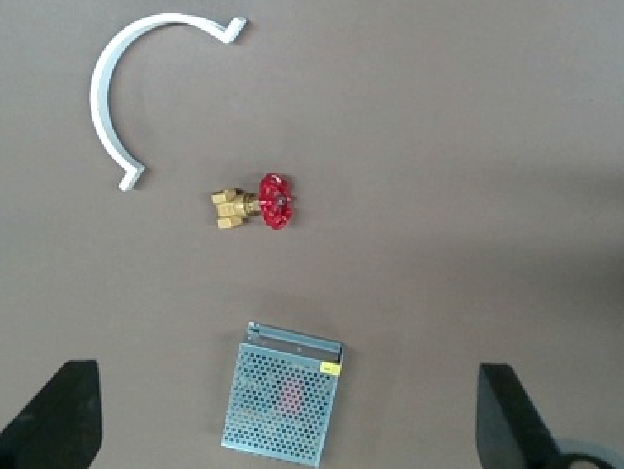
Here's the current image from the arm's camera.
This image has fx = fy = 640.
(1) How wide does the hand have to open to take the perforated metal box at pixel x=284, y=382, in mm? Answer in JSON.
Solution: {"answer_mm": 100}
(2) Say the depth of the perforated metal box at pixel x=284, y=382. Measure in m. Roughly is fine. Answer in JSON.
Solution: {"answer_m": 0.62}
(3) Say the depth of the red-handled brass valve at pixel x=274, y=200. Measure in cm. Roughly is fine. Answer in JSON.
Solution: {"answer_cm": 58}
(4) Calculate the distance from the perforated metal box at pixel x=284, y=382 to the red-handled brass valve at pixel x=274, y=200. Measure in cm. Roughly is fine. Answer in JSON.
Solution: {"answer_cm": 18}
